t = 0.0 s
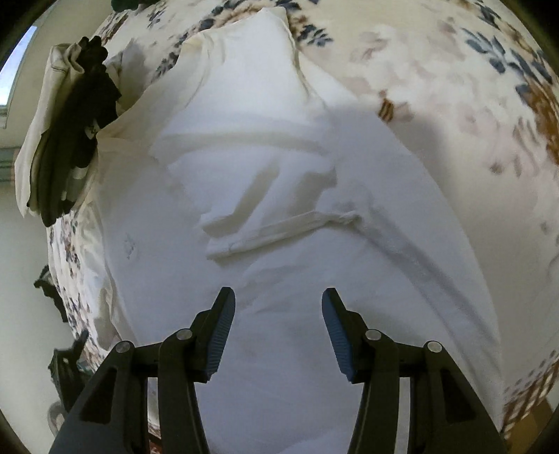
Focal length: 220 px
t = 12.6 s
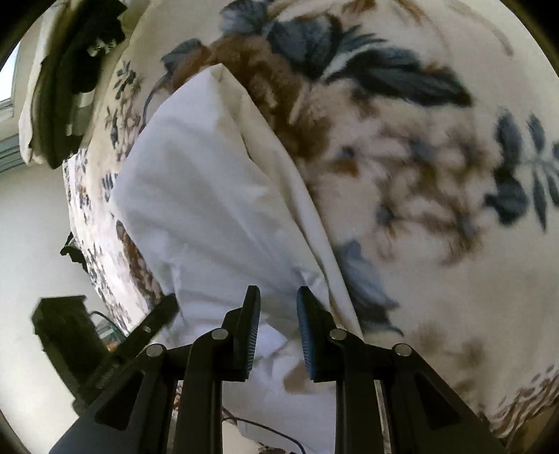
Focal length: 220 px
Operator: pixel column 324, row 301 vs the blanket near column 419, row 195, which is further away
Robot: pixel column 324, row 301
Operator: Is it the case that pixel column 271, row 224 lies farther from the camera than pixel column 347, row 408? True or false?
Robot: True.
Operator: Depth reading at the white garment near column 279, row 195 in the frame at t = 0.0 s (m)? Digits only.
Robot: 0.143
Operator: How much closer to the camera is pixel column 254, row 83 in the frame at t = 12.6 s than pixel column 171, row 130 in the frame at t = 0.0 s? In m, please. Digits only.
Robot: 0.092
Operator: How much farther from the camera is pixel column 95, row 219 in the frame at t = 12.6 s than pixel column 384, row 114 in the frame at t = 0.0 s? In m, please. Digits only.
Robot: 0.178
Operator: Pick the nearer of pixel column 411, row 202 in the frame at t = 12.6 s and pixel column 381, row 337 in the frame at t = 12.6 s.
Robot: pixel column 411, row 202 in the frame at t = 12.6 s
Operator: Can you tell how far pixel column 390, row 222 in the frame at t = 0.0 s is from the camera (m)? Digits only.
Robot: 0.107
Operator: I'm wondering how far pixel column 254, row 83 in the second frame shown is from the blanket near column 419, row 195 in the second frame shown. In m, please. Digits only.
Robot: 0.093
